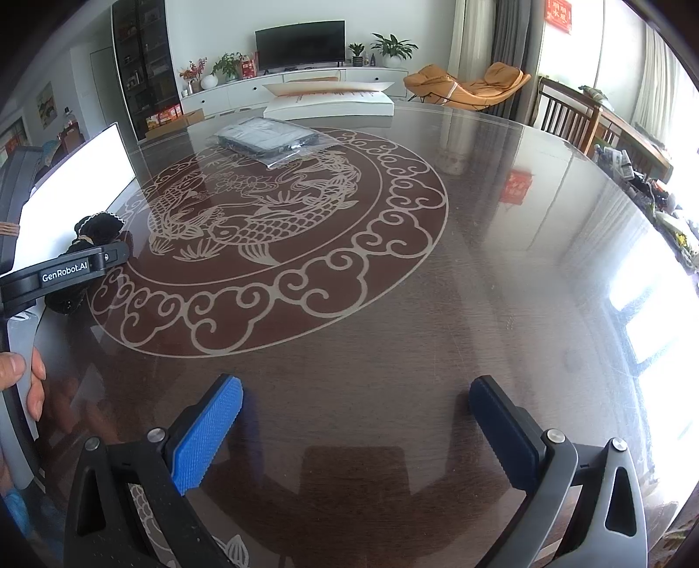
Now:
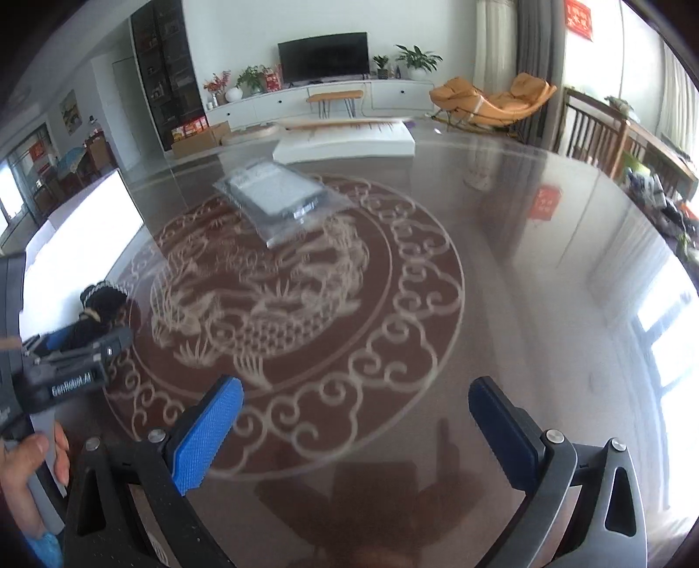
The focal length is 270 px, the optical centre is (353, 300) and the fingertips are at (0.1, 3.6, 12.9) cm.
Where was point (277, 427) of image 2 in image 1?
[285, 295]
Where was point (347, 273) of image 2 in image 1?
[343, 184]
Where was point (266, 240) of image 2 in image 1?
[267, 164]
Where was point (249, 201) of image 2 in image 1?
[245, 143]
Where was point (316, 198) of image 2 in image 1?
[309, 138]
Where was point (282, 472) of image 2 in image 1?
[290, 338]
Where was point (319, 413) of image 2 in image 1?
[327, 280]
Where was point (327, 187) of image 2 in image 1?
[317, 132]
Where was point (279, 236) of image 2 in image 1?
[278, 161]
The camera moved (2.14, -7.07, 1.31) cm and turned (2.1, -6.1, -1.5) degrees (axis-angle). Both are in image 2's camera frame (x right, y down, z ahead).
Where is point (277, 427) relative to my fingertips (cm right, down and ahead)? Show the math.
Same point in image 1: (285, 295)
Lens distortion: too large to triangulate
Depth by eye ≈ 13.7 cm
Right of the camera ≈ -4.3 cm
Down from the camera ≈ 7.3 cm
Offset = (right, down, depth) − fingertips = (-4.3, 7.3, 13.7) − (0.1, 3.6, 12.9) = (-4.4, 3.7, 0.8) cm
Between the fingers? no
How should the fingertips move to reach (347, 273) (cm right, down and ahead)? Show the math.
Same point in image 1: (343, 184)
Lens distortion: too large to triangulate
Depth by eye ≈ 20.7 cm
Right of the camera = (x − centre x) × depth ÷ focal length = (347 − 353) × 20.7 ÷ 270 = -0.5 cm
Down from the camera = (y − centre y) × depth ÷ focal length = (273 − 300) × 20.7 ÷ 270 = -2.1 cm
Offset = (right, down, depth) − fingertips = (-0.5, -2.1, 20.7) − (0.1, 3.6, 12.9) = (-0.6, -5.7, 7.8) cm
Between the fingers? no
